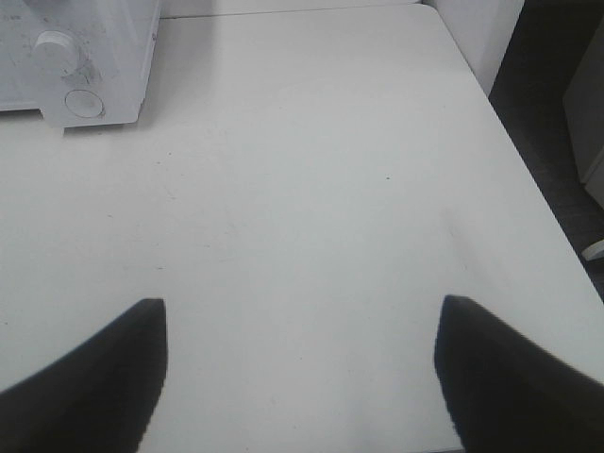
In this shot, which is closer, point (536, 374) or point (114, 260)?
point (536, 374)

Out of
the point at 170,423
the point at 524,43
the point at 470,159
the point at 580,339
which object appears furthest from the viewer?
the point at 524,43

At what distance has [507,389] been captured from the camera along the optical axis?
87mm

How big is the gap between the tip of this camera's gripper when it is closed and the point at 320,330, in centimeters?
25.9

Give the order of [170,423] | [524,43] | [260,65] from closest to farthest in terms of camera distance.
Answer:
[170,423]
[260,65]
[524,43]

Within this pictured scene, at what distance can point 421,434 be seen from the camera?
32.4cm

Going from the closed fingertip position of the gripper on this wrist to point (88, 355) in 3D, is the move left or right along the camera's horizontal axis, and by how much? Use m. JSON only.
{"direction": "left", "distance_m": 0.039}

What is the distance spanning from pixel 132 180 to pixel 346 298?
0.246 metres

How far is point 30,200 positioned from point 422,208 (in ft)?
1.236

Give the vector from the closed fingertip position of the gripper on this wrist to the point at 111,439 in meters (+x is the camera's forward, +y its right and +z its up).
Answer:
(-0.032, -0.035, -0.011)

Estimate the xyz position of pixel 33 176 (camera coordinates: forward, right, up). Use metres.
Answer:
(0.480, -0.271, 0.033)

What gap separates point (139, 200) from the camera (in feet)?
1.506

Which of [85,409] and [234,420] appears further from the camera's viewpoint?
[234,420]

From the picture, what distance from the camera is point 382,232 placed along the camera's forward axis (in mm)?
433

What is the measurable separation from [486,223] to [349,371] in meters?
0.194

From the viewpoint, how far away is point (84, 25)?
1.365 ft

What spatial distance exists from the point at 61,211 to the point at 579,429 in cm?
46.8

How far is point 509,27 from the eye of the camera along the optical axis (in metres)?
0.545

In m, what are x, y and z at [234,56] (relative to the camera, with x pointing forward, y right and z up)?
(0.618, -0.088, 0.200)

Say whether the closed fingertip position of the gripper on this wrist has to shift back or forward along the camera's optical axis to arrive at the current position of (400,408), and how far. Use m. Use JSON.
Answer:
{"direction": "forward", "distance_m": 0.215}

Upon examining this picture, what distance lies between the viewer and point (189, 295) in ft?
1.286

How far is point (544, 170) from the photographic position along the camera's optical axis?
145.3 cm

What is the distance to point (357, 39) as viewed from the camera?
644 mm

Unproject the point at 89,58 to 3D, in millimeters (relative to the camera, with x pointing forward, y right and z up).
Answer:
(441, -197, 139)

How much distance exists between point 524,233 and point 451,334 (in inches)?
14.23

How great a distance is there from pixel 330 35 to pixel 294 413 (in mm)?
498

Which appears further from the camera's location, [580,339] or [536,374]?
[580,339]
